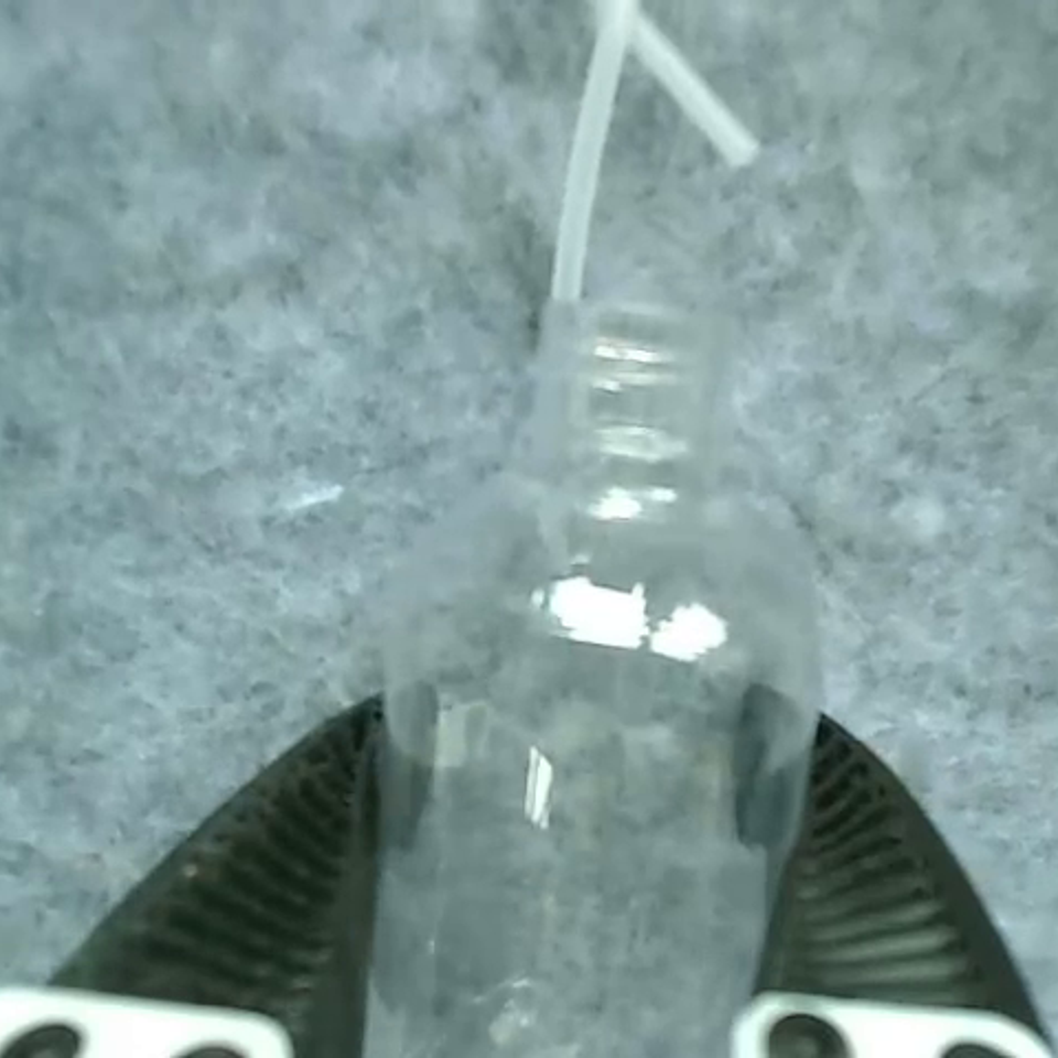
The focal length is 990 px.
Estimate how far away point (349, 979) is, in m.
0.087
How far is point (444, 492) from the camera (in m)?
0.116
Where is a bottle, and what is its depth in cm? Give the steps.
Position in the image: (602, 673)
Opposite edges: (386, 675), (817, 695)
Apparent size = √((817 − 386)² + (695 − 675)²) = 431 px
True size ≈ 4.8 cm
Depth = focal length × true size ÷ apparent size = 990 × 4.8 ÷ 431 = 11.0 cm
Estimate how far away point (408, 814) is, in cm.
10.8
